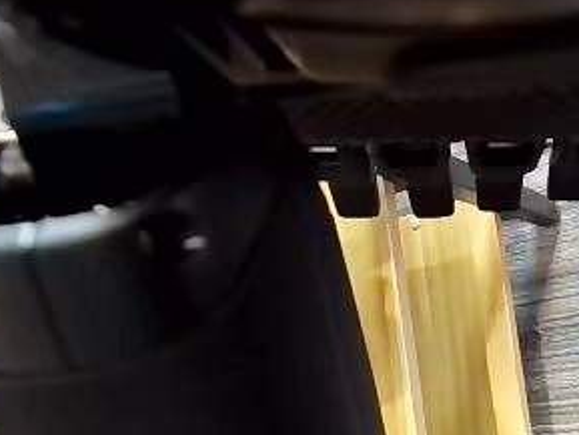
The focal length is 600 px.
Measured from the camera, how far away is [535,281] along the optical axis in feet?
2.023

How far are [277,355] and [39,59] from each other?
3.2 centimetres

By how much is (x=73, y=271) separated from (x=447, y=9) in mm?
36

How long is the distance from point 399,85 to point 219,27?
1.7 centimetres

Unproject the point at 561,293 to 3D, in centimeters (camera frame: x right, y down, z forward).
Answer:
(28.5, 7.7, 59.4)

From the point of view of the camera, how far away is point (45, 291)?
50mm

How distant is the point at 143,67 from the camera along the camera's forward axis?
58 millimetres

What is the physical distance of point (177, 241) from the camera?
0.166ft

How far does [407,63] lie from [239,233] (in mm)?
22

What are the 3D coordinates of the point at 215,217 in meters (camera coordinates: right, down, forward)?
(-0.006, 0.000, 0.053)

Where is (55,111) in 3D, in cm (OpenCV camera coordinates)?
(-1.8, -0.8, 5.7)

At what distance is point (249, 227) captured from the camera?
0.177 feet

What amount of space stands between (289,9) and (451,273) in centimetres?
55.3

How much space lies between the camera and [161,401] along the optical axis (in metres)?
0.052

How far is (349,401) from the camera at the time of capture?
0.198 ft

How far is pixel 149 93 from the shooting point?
0.056 metres

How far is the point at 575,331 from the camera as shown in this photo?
0.577 metres
